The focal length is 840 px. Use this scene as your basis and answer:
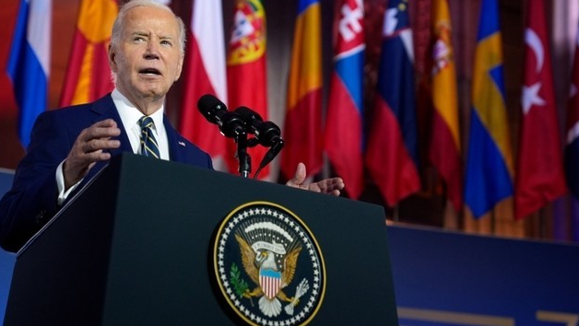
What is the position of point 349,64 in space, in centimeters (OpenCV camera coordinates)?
(43, -71, 605)

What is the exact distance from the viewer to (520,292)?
6052 mm

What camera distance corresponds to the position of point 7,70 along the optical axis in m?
5.14

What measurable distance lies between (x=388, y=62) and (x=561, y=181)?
1579mm

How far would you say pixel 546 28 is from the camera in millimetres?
6617

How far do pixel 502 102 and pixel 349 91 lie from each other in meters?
1.24

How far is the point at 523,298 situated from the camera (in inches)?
238

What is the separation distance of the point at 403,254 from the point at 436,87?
1306mm

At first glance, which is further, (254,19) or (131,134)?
(254,19)

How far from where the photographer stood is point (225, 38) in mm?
6283

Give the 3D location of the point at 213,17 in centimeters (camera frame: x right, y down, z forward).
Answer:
(-52, -100, 575)

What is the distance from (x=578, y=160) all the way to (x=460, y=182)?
3.05ft

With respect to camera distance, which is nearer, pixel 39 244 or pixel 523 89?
pixel 39 244

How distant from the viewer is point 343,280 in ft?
5.13

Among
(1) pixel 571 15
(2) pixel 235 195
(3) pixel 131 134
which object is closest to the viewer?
(2) pixel 235 195

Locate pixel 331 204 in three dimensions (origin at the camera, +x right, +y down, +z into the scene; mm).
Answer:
(81, 81, 1618)

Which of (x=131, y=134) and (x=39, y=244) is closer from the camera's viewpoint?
(x=39, y=244)

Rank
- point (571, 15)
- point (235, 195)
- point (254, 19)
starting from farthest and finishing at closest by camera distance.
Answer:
point (571, 15), point (254, 19), point (235, 195)

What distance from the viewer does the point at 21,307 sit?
174cm

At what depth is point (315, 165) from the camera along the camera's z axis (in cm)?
583

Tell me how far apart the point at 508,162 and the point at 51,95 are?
334 cm

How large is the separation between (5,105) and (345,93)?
2.31 meters

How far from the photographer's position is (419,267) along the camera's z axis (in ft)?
19.3
